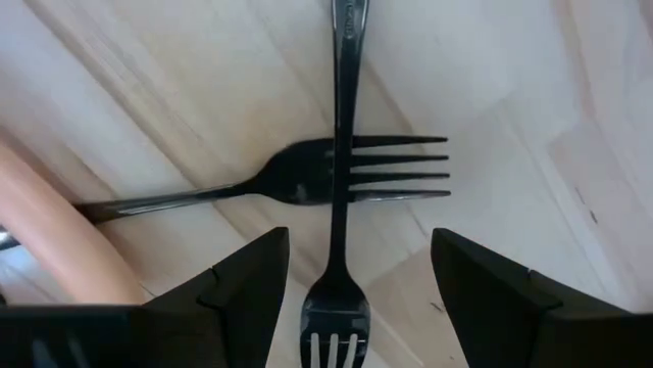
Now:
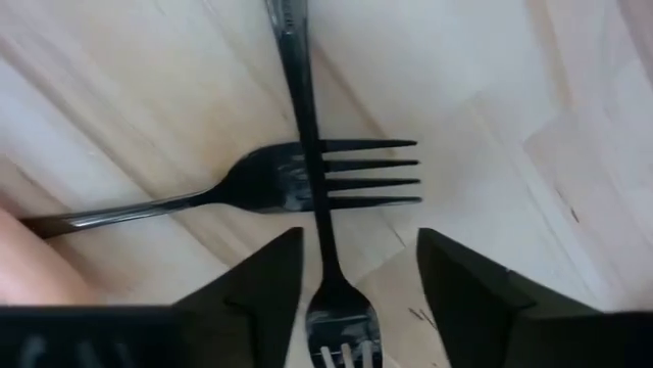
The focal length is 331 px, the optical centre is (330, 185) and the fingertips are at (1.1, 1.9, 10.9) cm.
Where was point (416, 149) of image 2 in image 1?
[446, 145]
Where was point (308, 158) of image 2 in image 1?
[337, 153]
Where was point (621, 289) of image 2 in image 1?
[636, 289]
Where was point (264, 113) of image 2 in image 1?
[304, 112]
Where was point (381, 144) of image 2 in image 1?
[411, 140]
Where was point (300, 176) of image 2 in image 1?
[330, 169]
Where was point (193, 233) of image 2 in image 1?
[230, 221]
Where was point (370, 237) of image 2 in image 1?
[396, 229]
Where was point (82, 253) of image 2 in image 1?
[127, 238]
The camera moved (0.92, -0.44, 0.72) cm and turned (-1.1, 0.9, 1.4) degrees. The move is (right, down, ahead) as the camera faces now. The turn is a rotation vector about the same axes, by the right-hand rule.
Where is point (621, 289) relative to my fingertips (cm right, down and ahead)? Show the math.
Same point in image 1: (636, 289)
Lens distortion: small
Corrected for the turn = (636, 289) rotated by (1.1, -0.9, -1.4) degrees = (627, 273)
Parallax in y = 273 - 289 = -16 px
Pixels from centre = 273 - 185 = 88 px
Depth = (focal length * move down - pixels from centre * move ahead) / parallax = (331 * (-0.44) - 88 * 0.72) / (-16) = (-145.64 - 63.36) / (-16) = -209 / (-16) = 13.1 cm
Right of the camera ~ 11.7 cm
Down from the camera ~ 4.2 cm
From the fingertips = (right, down, depth) - fingertips = (11.7, 4.2, 13.1) - (1.1, 1.9, 10.9) = (10.6, 2.3, 2.2) cm
Would closing now pinch that exact spot? no
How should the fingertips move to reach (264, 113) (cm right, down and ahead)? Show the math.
Same point in image 1: (304, 112)
Lens distortion: small
Corrected for the turn = (304, 112) rotated by (1.1, -0.9, -1.4) degrees = (297, 106)
Parallax in x = 297 - 264 = 33 px
Pixels from centre = 297 - 330 = -33 px
Depth = (focal length * move right - pixels from centre * move ahead) / parallax = (331 * 0.92 - (-33) * 0.72) / 33 = (304.52 - (-23.76)) / 33 = 328.28 / 33 = 9.9 cm
Right of the camera = (x - centre x) * depth / focal length = (264 - 330) * 9.9 / 331 = -2.0 cm
Down from the camera = (y - centre y) * depth / focal length = (113 - 185) * 9.9 / 331 = -2.2 cm
From the fingertips = (right, down, depth) - fingertips = (-2.0, -2.2, 9.9) - (1.1, 1.9, 10.9) = (-3.1, -4.1, -1.0) cm
Would closing now pinch that exact spot? no
